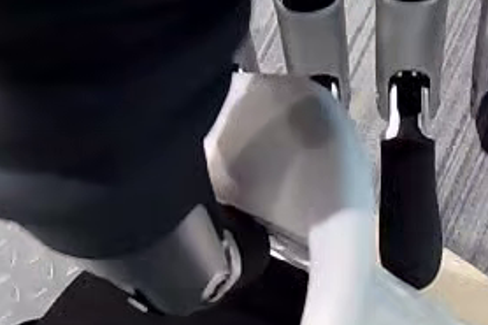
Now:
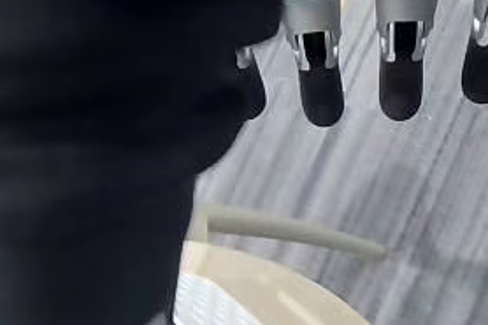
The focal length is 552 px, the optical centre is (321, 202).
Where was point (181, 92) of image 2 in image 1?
on the gripper
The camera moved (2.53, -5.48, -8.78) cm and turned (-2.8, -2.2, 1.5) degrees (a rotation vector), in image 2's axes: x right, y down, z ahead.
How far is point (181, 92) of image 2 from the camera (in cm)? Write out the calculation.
In image 1: it moves with the camera, so can't triangulate
Estimated depth ≈ 5.7 cm
